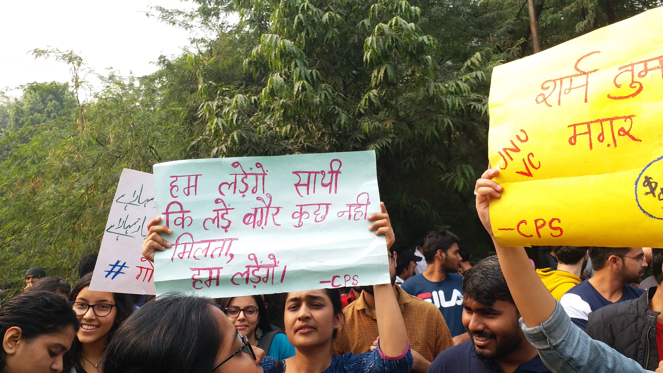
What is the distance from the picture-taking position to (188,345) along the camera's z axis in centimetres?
137

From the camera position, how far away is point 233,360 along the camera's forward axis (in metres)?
1.50

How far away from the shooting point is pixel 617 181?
125cm

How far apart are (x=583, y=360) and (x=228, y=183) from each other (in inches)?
67.3

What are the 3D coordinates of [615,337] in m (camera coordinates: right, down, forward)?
(1.31, 0.69, 2.27)

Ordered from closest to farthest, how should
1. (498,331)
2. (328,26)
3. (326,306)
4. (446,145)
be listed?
(498,331) → (326,306) → (328,26) → (446,145)

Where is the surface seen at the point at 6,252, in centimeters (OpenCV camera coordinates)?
(-616, 125, 935)

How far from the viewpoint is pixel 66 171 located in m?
8.62

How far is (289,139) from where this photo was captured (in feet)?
22.4

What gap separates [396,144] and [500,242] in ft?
18.4

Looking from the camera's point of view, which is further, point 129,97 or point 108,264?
point 129,97

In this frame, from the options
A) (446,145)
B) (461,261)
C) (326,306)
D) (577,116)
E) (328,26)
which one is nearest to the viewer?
(577,116)

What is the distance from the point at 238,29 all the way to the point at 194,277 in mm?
9030

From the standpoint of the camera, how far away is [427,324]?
3.20 metres

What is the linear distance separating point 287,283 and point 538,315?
117 centimetres

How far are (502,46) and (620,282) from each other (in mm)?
8730

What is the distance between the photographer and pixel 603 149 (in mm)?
1285

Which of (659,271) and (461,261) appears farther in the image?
(461,261)

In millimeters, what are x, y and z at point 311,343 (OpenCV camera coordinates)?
(-95, 735, 2309)

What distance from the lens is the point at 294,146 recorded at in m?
6.80

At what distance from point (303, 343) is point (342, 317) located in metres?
0.39

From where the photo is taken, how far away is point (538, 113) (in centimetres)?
142
